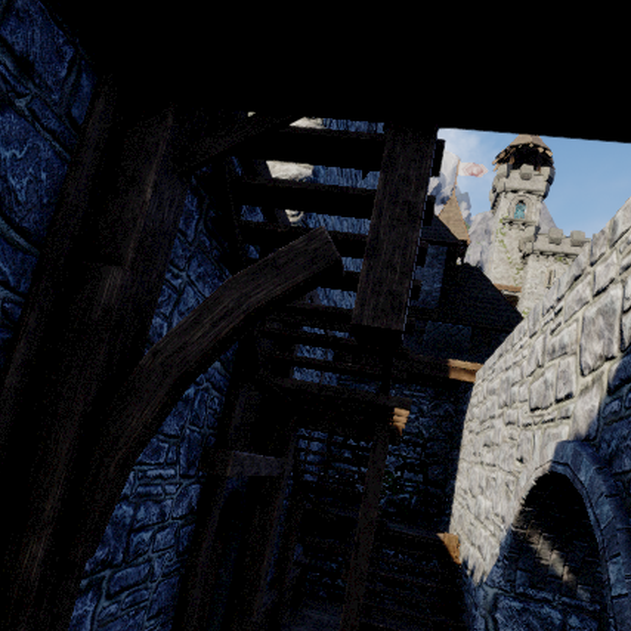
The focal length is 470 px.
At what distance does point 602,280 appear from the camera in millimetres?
4283

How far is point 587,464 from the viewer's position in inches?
138

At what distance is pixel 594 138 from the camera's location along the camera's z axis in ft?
7.69

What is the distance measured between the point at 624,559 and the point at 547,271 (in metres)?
59.4

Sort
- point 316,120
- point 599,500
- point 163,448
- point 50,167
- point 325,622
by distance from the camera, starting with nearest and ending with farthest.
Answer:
1. point 50,167
2. point 599,500
3. point 163,448
4. point 316,120
5. point 325,622

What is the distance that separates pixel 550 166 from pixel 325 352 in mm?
67241

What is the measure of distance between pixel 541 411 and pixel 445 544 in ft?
15.8

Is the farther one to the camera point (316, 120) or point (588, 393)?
point (316, 120)

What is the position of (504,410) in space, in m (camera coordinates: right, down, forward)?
(2.97, 1.50, 7.16)

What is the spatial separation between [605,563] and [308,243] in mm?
2840

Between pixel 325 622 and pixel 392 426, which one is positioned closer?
pixel 392 426

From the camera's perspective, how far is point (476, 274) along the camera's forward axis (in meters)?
19.0

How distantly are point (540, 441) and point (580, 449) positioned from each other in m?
1.43

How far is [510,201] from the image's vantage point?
204ft

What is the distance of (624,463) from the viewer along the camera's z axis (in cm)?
314

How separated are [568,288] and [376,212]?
3.80 metres

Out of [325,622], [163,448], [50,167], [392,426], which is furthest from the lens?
[325,622]

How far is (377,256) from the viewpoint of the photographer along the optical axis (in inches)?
90.8

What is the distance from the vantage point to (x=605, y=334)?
3.95m

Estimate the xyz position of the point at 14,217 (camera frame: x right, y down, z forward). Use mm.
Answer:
(-1303, -406, 2169)

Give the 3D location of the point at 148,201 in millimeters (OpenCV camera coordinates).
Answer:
(-872, -579, 2615)

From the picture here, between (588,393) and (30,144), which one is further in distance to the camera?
(588,393)

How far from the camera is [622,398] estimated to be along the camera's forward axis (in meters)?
3.38
